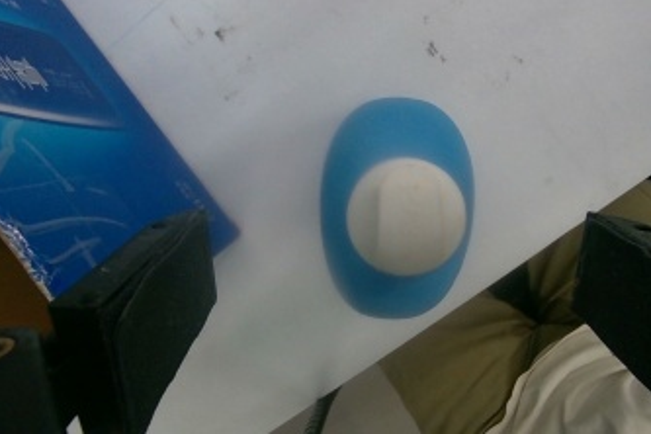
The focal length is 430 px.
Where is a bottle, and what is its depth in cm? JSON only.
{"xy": [397, 206], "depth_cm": 10.9}
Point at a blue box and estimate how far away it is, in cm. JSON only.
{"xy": [43, 112], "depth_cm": 19.3}
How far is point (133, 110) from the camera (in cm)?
27.7
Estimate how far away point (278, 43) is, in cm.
28.9
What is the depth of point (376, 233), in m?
0.11
